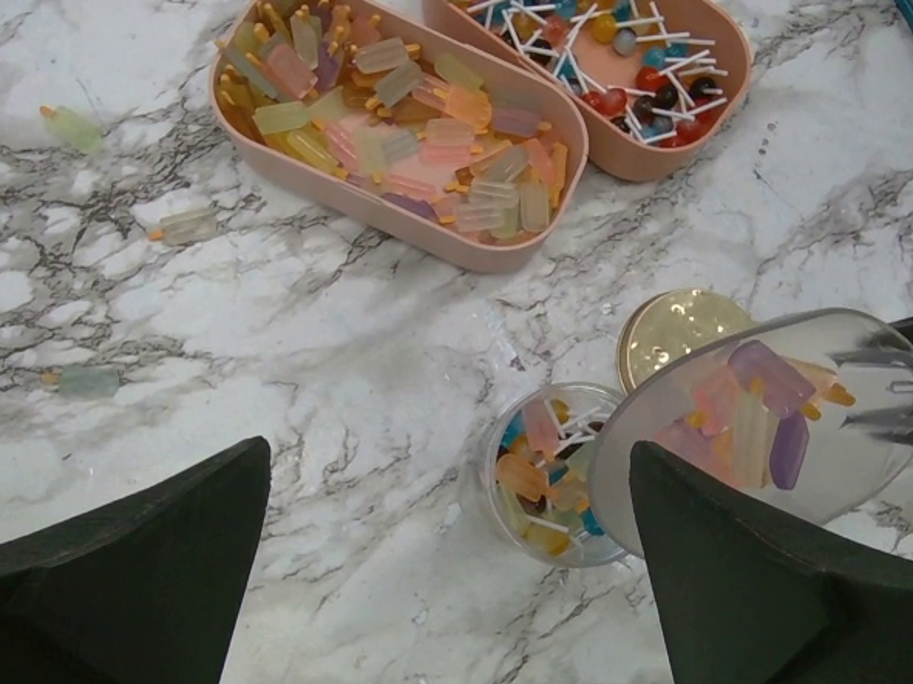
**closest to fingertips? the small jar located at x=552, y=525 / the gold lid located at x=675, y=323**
the small jar

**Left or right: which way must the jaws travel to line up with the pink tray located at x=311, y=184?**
left

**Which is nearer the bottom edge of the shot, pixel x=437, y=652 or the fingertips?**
pixel x=437, y=652

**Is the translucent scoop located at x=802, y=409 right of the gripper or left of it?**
right

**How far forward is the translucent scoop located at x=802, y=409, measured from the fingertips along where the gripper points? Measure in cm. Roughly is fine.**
3 cm

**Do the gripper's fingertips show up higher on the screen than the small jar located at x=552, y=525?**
yes

